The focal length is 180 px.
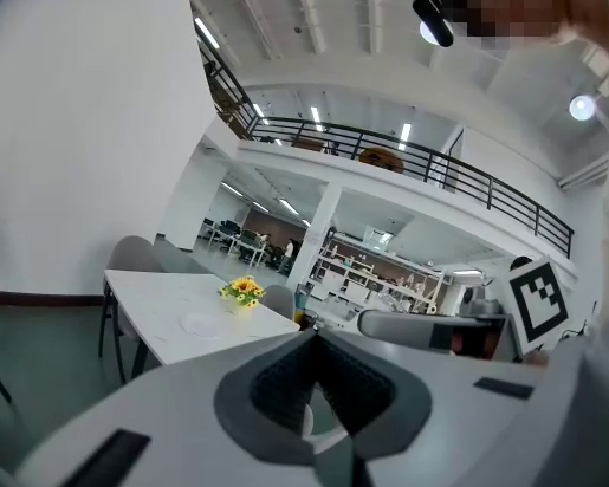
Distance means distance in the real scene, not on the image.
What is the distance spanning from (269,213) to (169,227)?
2.706 m

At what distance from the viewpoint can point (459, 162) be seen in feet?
7.951

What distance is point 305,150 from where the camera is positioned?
113.51 inches

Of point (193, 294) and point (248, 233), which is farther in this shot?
point (248, 233)

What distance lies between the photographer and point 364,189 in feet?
8.571

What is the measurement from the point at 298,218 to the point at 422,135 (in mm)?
4409

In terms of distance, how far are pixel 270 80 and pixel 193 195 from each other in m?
3.684

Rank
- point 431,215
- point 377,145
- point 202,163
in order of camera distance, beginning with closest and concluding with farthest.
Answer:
point 431,215 → point 377,145 → point 202,163

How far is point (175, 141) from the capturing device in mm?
1224

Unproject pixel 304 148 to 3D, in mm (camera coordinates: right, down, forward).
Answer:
(-14, -1872, 3270)

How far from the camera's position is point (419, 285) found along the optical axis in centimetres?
252.7

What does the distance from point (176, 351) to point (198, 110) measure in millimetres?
1825

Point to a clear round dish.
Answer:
(201, 323)

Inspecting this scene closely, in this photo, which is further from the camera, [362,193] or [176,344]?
[362,193]

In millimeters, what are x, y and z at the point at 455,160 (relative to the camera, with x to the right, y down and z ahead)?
(2709, -1514, 2434)

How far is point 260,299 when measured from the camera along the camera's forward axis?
1.419 m

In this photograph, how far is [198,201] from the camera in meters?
4.214

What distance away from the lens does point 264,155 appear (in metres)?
3.206
